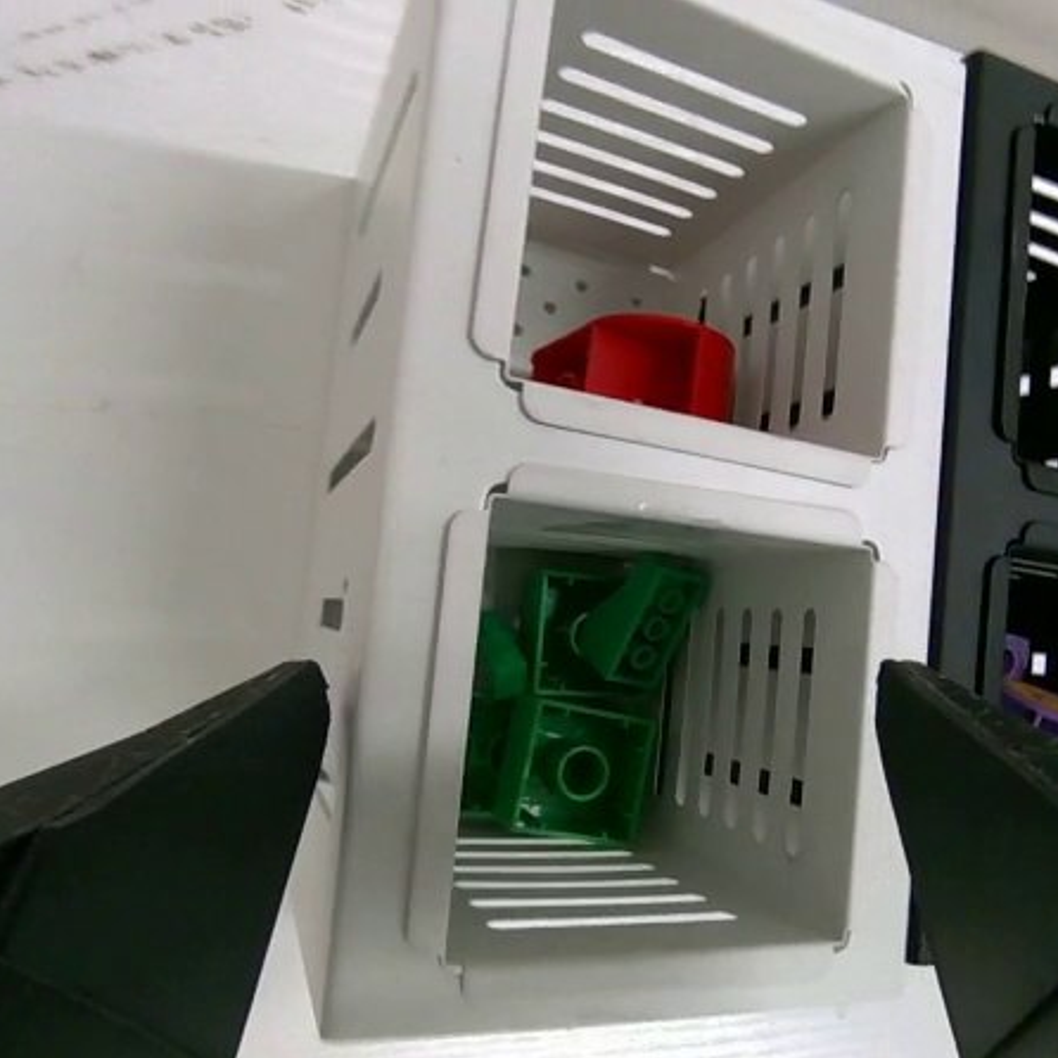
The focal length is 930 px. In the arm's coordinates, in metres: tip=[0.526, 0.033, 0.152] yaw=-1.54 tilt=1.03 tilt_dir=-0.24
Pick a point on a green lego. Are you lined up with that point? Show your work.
Green lego: at (572, 779)
Spot straight below the gripper: (474, 675)
Offset right in the picture ≈ 0.025 m
Offset up in the picture ≈ -0.026 m
Picture right, in the arm's axes = (cos(yaw), sin(yaw)) = (cos(-1.54), sin(-1.54)) = (0.031, -1.000)
Picture up, in the arm's axes = (-sin(yaw), cos(yaw)) = (1.000, 0.031)
Move = offset right * picture right + offset up * picture up = 0.025 * (0.031, -1.000) + (-0.026) * (1.000, 0.031) = (-0.025, -0.026) m
Target = tip + move = (0.526, 0.033) + (-0.025, -0.026) = (0.501, 0.007) m
Length of the move = sqrt((-0.025)^2 + (-0.026)^2) = 0.036 m
Lined up (within 0.02 m)? 0.036 >= 0.02, so no
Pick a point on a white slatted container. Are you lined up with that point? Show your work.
White slatted container: at (584, 157)
Spot straight below the gripper: (474, 675)
Offset right in the picture ≈ 0.021 m
Offset up in the picture ≈ 0.122 m
Picture right, in the arm's axes = (cos(yaw), sin(yaw)) = (cos(-1.54), sin(-1.54)) = (0.031, -1.000)
Picture up, in the arm's axes = (-sin(yaw), cos(yaw)) = (1.000, 0.031)
Move = offset right * picture right + offset up * picture up = 0.021 * (0.031, -1.000) + 0.122 * (1.000, 0.031) = (0.123, -0.017) m
Target = tip + move = (0.526, 0.033) + (0.123, -0.017) = (0.649, 0.016) m
Length of the move = sqrt(0.123^2 + (-0.017)^2) = 0.124 m
Lined up (within 0.02 m)? 0.124 >= 0.02, so no
